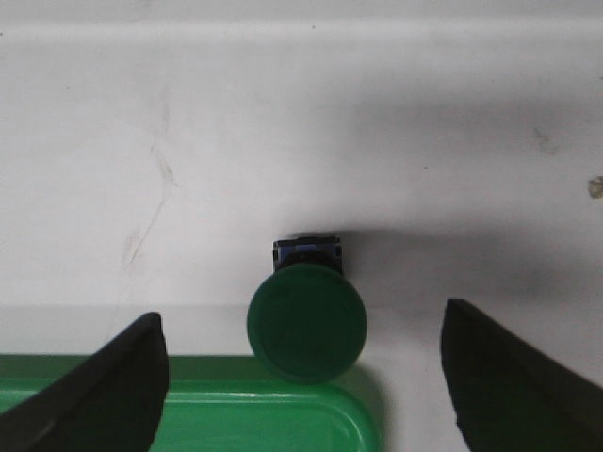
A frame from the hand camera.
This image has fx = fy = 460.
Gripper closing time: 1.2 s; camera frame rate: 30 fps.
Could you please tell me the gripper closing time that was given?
The gripper closing time given is 1.2 s.
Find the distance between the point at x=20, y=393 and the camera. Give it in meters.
0.202 m.
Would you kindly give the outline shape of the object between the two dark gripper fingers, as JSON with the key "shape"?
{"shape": "round"}
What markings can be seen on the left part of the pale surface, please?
Faint scuff marks
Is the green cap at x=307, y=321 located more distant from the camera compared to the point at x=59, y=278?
No.
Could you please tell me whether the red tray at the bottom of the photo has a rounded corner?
The tray-like object at the bottom does have a rounded corner, but it is green rather than red.
